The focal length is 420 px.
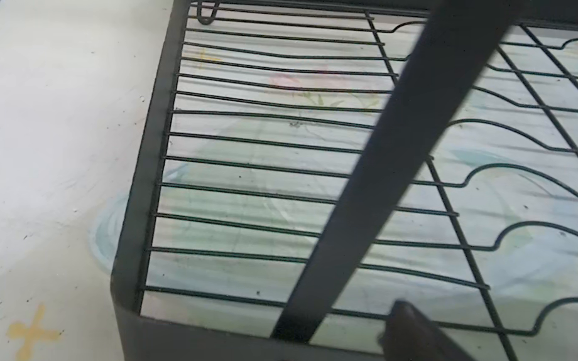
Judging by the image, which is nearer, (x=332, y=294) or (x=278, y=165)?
(x=332, y=294)

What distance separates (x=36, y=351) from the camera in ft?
0.579

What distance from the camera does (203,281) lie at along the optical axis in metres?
0.212

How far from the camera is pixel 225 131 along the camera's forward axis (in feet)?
0.888

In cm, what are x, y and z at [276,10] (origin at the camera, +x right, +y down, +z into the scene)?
(-1.0, -13.1, 33.8)

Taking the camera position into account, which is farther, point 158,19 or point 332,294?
point 158,19

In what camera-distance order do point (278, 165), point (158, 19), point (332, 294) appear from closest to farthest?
point (332, 294) → point (278, 165) → point (158, 19)

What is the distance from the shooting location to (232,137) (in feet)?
0.873

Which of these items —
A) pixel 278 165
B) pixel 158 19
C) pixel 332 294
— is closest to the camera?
pixel 332 294

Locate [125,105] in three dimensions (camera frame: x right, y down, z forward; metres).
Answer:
(-0.112, -0.047, 0.272)

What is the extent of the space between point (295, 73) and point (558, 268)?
0.562ft

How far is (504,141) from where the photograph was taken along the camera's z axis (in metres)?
0.293

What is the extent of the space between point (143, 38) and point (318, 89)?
0.480 feet

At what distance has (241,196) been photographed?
9.62 inches

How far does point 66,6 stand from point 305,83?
225 millimetres

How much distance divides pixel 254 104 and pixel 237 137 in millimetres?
28

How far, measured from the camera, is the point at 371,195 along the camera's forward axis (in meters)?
0.108

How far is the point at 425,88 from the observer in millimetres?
91

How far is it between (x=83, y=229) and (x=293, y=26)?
0.722 feet

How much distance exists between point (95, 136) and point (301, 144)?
0.131 m

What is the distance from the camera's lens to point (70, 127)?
9.87 inches

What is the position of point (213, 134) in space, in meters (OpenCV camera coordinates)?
(-0.049, -0.028, 0.267)
